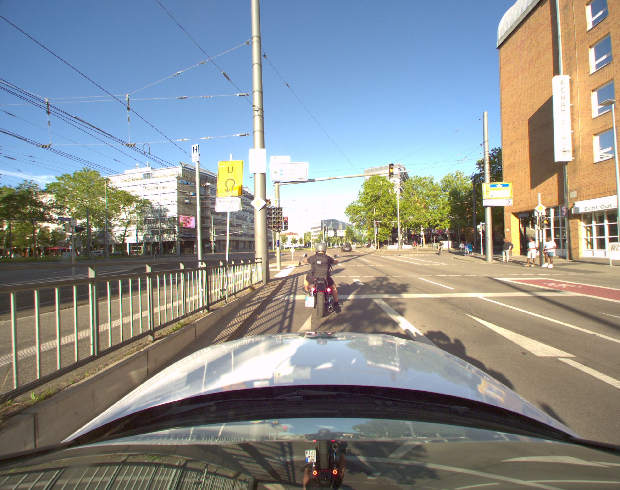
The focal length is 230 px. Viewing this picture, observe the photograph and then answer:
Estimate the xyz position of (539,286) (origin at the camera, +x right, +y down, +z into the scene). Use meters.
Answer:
(7.79, 1.46, 8.03)

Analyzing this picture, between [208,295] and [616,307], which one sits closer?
[208,295]

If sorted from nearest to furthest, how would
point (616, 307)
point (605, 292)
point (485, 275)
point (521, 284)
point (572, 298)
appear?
1. point (616, 307)
2. point (572, 298)
3. point (605, 292)
4. point (521, 284)
5. point (485, 275)

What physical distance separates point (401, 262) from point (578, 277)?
396 inches

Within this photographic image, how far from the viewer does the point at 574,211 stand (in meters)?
15.3

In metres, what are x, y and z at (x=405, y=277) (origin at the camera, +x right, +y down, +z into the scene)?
(4.08, 1.51, 10.37)

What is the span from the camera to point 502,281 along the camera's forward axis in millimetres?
9179

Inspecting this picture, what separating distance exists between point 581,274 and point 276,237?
15.2 metres

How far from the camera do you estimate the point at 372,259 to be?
2263cm

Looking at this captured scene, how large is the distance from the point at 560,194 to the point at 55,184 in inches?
3100

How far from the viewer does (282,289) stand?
26.3 feet

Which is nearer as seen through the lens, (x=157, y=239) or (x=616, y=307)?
(x=616, y=307)

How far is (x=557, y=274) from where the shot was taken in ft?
34.9

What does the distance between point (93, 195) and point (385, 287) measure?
212 ft

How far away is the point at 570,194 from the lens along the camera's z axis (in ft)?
52.2

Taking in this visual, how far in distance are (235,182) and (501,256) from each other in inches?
929

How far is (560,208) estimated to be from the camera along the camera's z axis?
55.2ft

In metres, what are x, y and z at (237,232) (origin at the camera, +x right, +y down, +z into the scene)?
(-23.24, -3.38, 70.16)

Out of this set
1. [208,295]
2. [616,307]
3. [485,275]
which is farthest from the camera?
[485,275]

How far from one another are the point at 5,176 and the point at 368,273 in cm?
2901

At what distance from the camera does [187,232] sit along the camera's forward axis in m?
67.0

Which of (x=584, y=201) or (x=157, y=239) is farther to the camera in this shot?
(x=157, y=239)

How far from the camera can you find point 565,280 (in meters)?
9.16
